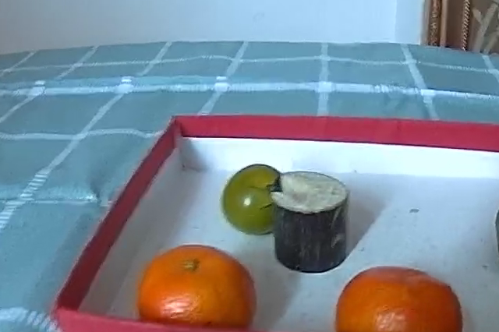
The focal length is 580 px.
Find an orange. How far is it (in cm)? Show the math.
Position in the image: (389, 301)
Opposite edges: (338, 301), (459, 305)
Size in pixels = √((459 − 338)² + (305 − 301)²) = 121 px
Physical size ≈ 4.2 cm
Depth = focal length × physical size ÷ size in pixels = 580 × 4.2 ÷ 121 = 20.1 cm
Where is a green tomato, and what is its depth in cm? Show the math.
Position in the image: (246, 196)
Opposite edges: (244, 232), (253, 164)
Size in pixels = √((253 − 244)² + (232 − 164)²) = 69 px
Physical size ≈ 3.2 cm
Depth = focal length × physical size ÷ size in pixels = 580 × 3.2 ÷ 69 = 26.9 cm
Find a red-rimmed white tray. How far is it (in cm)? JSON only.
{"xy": [428, 185], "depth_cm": 33.0}
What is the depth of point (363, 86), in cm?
48.8
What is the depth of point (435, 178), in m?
0.337
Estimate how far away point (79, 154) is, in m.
0.367
